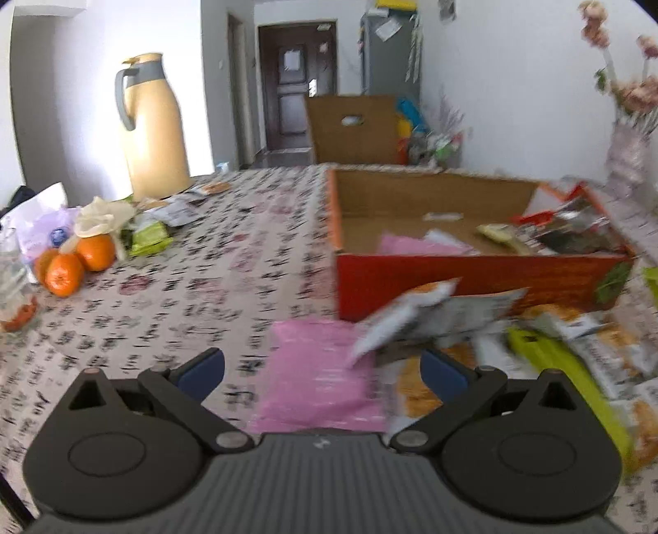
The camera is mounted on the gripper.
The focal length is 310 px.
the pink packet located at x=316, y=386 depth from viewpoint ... 17.0 cm
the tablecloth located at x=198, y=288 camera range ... 28.4 cm
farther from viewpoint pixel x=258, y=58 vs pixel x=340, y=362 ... Pixel x=258, y=58
